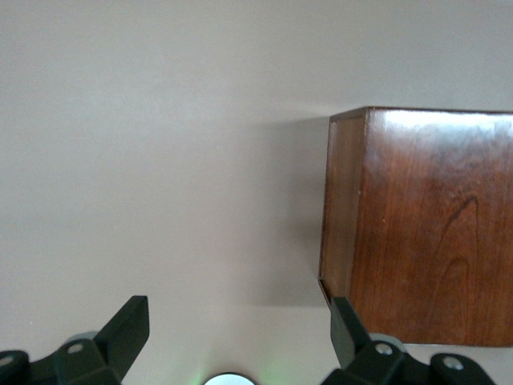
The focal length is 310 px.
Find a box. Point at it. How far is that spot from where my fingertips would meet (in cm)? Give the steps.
Where the fingertips would meet: at (239, 313), depth ≈ 16.4 cm
Box: at (425, 225), depth ≈ 42.8 cm
Ahead = object depth - fingertip depth = 42.8 - 16.4 = 26.4 cm
Right of the fingertips ≈ 24.1 cm
Down from the fingertips ≈ -2.1 cm
Distance = sqrt(ahead^2 + right^2 + down^2) = sqrt(26.4^2 + 24.1^2 + (-2.1)^2) = 35.8 cm
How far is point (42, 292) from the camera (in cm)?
67.2
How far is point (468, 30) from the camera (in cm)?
58.1
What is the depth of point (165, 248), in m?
0.656
